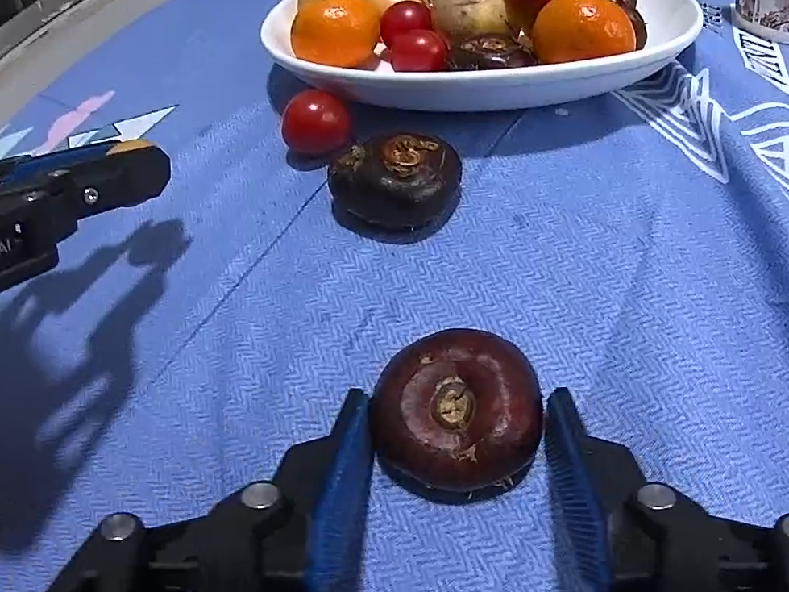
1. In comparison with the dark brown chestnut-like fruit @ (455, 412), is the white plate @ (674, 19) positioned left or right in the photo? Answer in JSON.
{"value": "right"}
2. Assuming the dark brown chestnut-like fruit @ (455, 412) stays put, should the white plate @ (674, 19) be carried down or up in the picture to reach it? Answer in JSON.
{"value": "down"}
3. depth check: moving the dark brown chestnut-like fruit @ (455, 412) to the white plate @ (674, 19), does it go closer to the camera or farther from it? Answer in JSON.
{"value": "farther"}
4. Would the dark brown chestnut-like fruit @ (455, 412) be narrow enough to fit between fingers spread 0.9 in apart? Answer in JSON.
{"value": false}
